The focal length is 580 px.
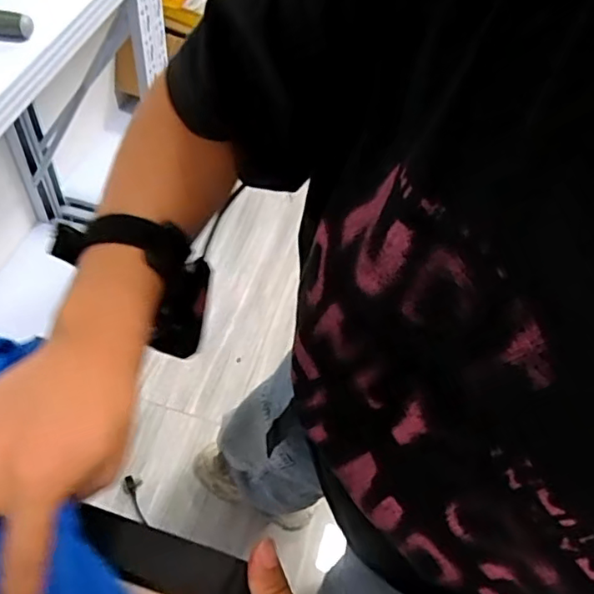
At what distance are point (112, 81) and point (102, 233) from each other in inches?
61.59

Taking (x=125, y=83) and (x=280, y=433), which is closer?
(x=280, y=433)

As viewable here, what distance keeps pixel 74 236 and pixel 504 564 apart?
302 millimetres

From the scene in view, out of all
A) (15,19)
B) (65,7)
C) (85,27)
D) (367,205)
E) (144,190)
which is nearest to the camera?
(367,205)

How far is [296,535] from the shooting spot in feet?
4.22

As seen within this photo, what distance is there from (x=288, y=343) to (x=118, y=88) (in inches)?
37.34

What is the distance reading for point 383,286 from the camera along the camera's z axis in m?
0.31

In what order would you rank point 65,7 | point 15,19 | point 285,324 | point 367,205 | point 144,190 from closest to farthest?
1. point 367,205
2. point 144,190
3. point 15,19
4. point 65,7
5. point 285,324

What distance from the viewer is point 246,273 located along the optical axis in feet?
5.65

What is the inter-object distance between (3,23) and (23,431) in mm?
705

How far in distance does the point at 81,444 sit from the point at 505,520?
21.0 centimetres

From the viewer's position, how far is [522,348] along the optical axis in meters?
0.26

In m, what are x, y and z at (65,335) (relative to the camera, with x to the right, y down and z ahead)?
(-0.127, 0.021, 0.314)

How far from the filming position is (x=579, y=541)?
26.5cm

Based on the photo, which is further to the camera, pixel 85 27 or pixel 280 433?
pixel 85 27

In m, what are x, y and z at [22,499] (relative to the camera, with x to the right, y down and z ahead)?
(-0.128, 0.094, 0.266)

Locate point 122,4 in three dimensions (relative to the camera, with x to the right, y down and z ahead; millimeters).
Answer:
(-300, -501, 979)

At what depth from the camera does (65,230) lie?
1.174 feet

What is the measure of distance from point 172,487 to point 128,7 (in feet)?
3.31

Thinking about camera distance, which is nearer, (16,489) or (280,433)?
(16,489)

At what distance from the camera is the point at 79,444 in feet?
0.93

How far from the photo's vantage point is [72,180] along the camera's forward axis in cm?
182.7

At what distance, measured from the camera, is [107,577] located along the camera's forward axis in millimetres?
304
